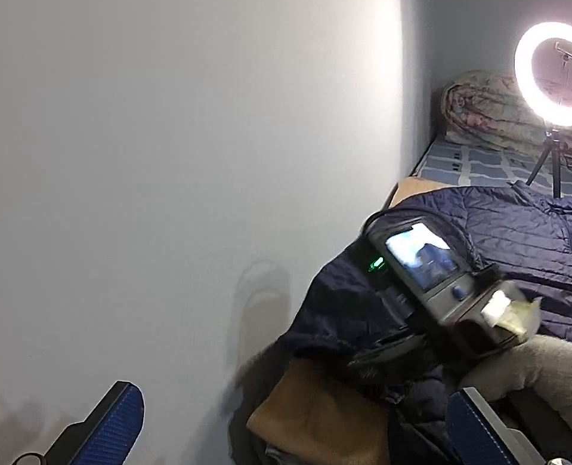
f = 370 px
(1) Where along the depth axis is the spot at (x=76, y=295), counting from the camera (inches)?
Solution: Somewhere near 6.9 in.
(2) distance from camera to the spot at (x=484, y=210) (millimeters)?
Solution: I'd say 724 mm.
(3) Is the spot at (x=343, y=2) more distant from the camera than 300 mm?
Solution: Yes
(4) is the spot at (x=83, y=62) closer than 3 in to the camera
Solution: No
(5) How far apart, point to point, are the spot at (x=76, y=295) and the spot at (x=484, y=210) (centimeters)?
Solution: Best guess: 79.0 cm.
